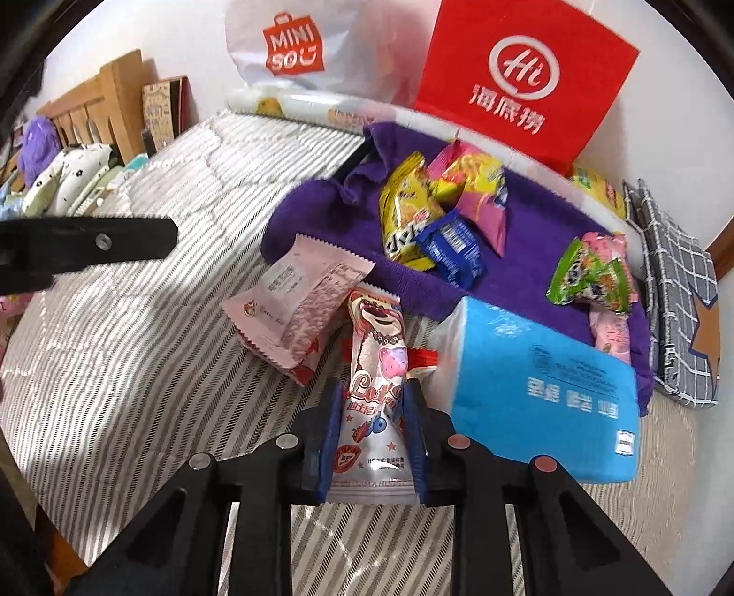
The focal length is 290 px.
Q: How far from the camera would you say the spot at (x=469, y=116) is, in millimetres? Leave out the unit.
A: 303
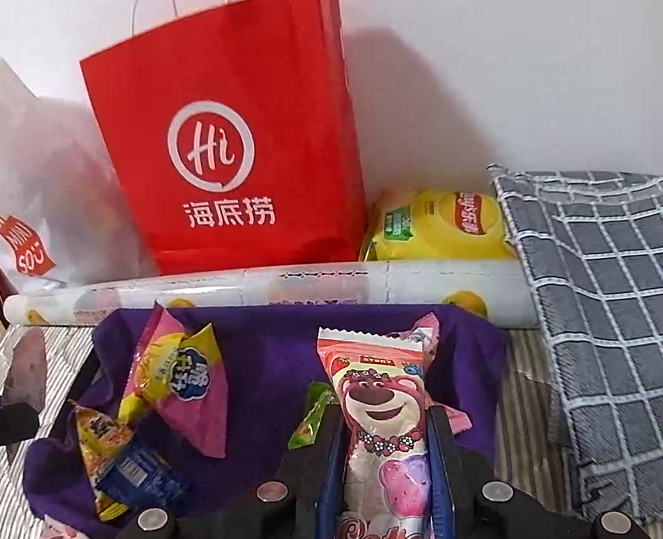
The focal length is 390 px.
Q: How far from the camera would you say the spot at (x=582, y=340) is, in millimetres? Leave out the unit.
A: 210
